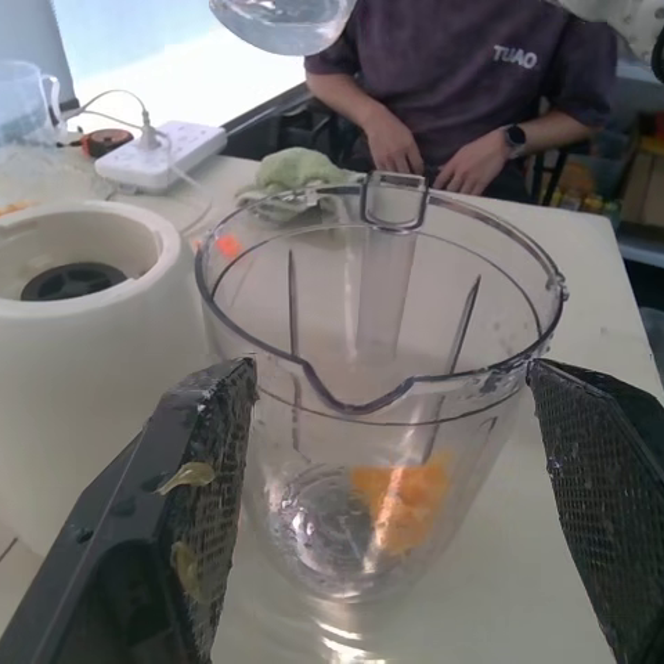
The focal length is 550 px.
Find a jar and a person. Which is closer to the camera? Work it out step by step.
Jar: at (383, 401), depth ~ 14.4 cm
Person: at (480, 71), depth ~ 95.8 cm
Compare the depths: 14.4 < 95.8
Answer: jar
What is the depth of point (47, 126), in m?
0.664
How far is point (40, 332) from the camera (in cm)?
20.9
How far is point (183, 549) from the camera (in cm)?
6.3
